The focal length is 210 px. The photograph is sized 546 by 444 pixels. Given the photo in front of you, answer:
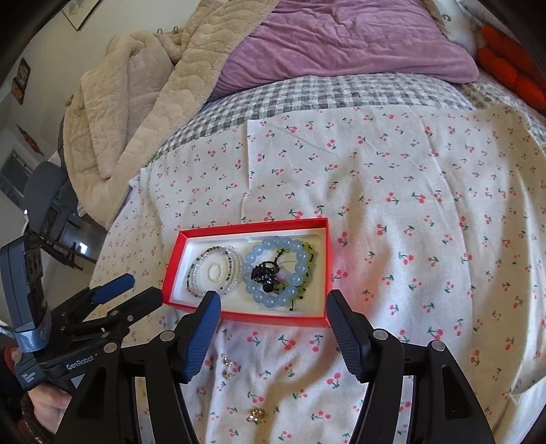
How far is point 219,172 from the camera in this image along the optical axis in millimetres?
343

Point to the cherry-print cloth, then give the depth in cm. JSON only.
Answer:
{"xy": [427, 205], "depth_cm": 19.4}

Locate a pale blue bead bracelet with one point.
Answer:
(273, 301)

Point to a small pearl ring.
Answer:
[215, 272]

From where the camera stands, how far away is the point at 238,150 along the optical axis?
32.9 cm

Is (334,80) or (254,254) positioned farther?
(334,80)

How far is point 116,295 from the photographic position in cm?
18.5

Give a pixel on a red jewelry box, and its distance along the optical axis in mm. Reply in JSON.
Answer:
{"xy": [328, 260], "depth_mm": 169}

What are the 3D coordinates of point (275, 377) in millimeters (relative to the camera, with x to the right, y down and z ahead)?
(1, 138, 180)

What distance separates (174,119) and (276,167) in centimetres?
38.0

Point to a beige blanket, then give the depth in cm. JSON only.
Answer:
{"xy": [137, 102], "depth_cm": 51.4}

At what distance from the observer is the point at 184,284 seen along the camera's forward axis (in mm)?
225

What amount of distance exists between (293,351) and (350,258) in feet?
0.37

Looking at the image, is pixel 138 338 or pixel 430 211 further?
pixel 138 338

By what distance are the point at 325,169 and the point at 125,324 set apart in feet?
0.94

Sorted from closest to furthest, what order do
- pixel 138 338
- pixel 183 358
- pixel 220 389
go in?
pixel 183 358
pixel 220 389
pixel 138 338

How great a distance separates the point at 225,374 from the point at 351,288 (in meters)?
0.17

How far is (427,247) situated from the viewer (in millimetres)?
180

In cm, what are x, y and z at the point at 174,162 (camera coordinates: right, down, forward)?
(-21.2, -16.5, 39.0)

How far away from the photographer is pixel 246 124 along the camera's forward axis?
32.2 centimetres

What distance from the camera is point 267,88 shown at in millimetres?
387

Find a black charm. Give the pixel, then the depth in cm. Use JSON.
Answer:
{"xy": [264, 273], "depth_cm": 19.4}

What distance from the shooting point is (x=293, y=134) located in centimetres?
29.4
